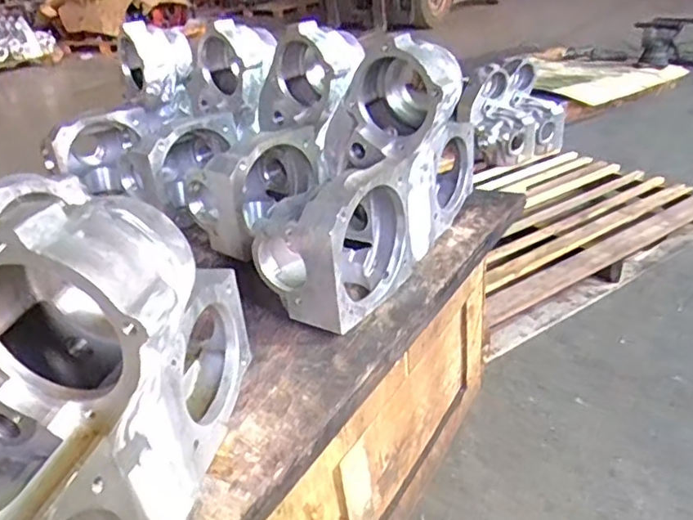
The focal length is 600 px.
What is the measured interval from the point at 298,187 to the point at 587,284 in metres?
1.000

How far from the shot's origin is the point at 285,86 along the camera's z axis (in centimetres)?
103.2

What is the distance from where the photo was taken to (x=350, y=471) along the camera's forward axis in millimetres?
911

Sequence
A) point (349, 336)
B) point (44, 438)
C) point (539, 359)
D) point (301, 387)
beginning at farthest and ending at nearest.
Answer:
point (539, 359) > point (349, 336) > point (301, 387) > point (44, 438)

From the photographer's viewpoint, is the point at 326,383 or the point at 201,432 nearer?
the point at 201,432

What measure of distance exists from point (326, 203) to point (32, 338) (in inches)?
13.55

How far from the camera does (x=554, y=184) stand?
208.7cm

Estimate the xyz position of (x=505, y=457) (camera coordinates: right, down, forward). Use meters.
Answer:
(0.324, 0.403, 1.227)

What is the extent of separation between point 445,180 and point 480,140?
141.9 centimetres

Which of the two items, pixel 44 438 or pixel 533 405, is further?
pixel 533 405

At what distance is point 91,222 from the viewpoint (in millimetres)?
379

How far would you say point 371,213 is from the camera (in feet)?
2.806

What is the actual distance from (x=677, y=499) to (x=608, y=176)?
4.259 feet

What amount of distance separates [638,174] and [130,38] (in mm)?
1774

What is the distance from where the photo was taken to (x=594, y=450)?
123.1 cm

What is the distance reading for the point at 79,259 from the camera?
0.349 metres

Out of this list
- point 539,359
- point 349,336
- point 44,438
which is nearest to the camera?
point 44,438

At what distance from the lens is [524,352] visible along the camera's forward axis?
1.521 metres

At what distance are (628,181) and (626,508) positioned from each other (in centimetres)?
130.6

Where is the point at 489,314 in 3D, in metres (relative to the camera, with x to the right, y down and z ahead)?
(0.346, 0.132, 1.459)

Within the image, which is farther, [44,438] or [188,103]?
[188,103]

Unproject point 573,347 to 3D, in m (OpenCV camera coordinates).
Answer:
(0.578, 0.224, 1.532)

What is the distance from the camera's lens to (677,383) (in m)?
1.393
